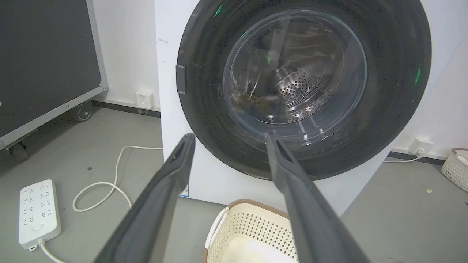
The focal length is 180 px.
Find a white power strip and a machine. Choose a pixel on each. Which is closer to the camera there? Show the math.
White power strip: at (39, 219), depth ~ 50.6 cm
Machine: at (314, 71), depth ~ 40.8 cm
Comparison: 40.8 < 50.6
Closer to the camera: machine
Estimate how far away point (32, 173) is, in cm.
67.9
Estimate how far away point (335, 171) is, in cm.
42.7
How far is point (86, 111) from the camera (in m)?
1.031
